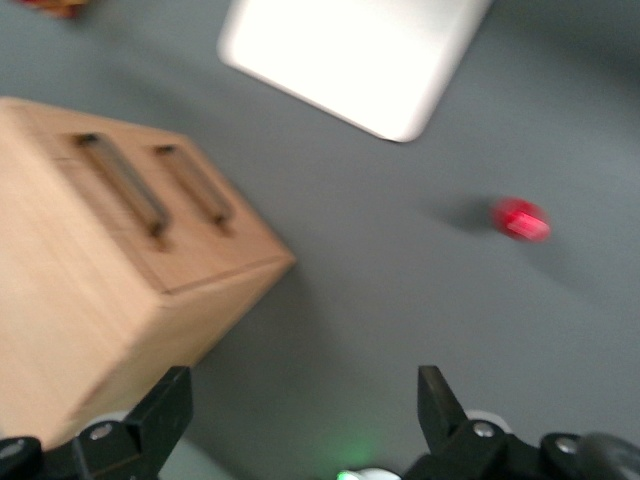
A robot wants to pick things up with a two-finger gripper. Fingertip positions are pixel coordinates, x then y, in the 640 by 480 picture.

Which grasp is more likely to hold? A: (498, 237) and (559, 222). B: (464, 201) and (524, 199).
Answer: A

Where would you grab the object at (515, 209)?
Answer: [[516, 199], [527, 246]]

